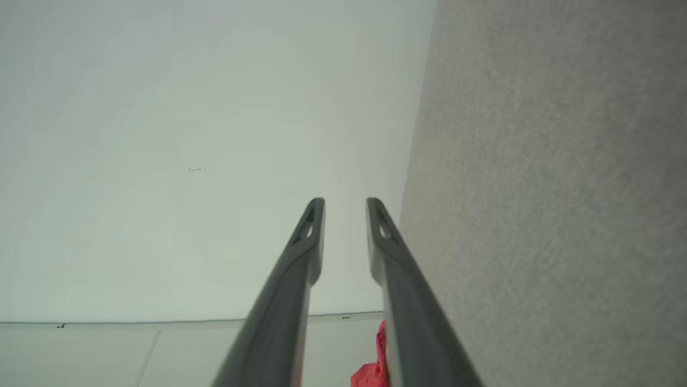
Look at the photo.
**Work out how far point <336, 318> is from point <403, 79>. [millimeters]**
The distance is about 866 millimeters.

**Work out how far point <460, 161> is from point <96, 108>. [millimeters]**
The distance is about 739 millimeters.

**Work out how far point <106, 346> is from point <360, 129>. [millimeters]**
The distance is about 1108 millimeters.

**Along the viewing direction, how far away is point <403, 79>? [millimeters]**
It's 563 millimeters away.

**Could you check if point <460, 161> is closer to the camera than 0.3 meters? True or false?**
True.

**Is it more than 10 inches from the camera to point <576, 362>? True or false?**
False.

